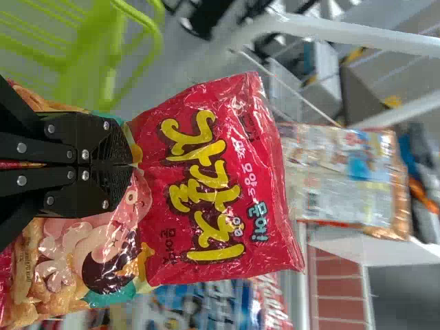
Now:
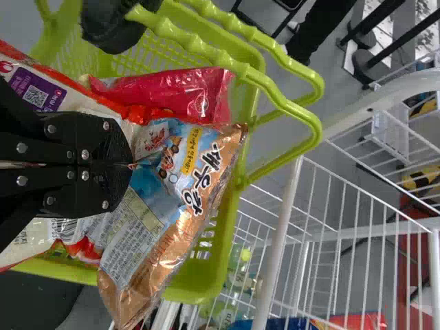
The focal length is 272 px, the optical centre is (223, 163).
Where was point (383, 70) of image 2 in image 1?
[278, 47]
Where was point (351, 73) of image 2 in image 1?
[251, 49]
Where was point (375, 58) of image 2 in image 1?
[270, 35]
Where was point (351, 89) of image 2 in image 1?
[252, 63]
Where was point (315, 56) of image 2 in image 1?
[218, 31]
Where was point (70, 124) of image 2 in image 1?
on the gripper
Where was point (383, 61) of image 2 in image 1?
[277, 39]
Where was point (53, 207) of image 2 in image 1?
on the gripper
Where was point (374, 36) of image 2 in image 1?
[268, 15]
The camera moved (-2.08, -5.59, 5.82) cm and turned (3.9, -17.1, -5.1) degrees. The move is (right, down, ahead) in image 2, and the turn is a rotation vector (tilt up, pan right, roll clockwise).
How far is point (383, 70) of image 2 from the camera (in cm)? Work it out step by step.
In image 1: (278, 47)
Lens distortion: small
With the camera's turn undone = (278, 47) rotated by (-3.9, 17.1, 5.1) degrees = (379, 66)
Parallax in x = 379 − 383 = -4 px, too small to triangulate
Depth ≈ 224.3 cm
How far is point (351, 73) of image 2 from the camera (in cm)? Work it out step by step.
In image 1: (251, 49)
Lens distortion: small
With the camera's turn undone = (251, 49) rotated by (-3.9, 17.1, 5.1) degrees = (346, 69)
Parallax in x = 346 − 351 = -5 px, too small to triangulate
Depth ≈ 213.2 cm
